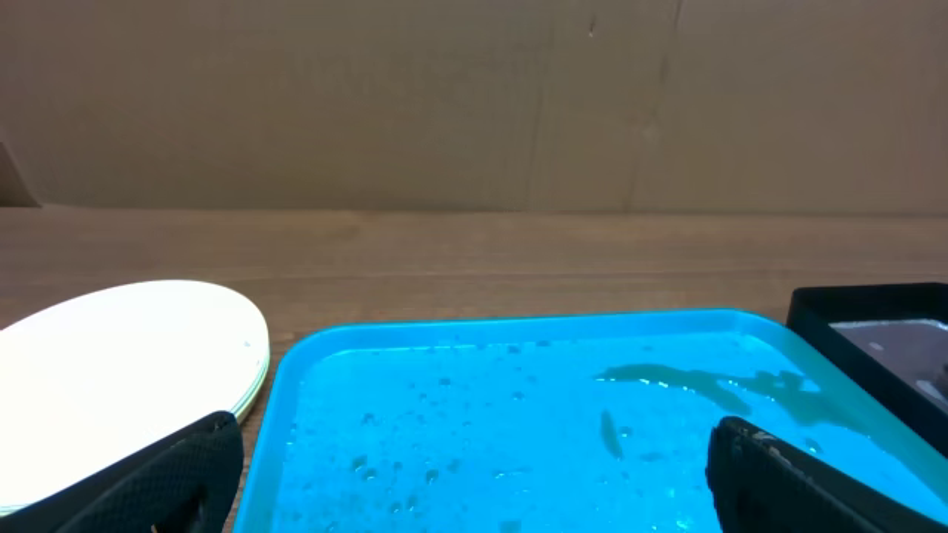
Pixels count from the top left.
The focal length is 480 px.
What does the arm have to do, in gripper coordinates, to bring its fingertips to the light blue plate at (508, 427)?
2.1 cm to the right / 15.8 cm down / 16.4 cm forward.
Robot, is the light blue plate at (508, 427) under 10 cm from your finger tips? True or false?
False.
